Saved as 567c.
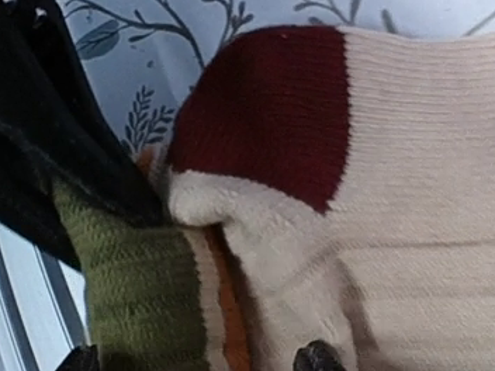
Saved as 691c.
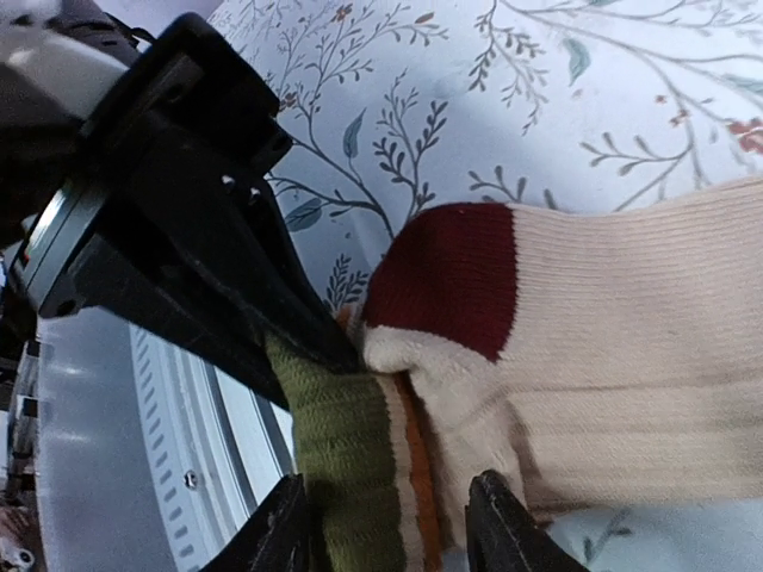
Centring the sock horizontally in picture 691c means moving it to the left.
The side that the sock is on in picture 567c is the right.
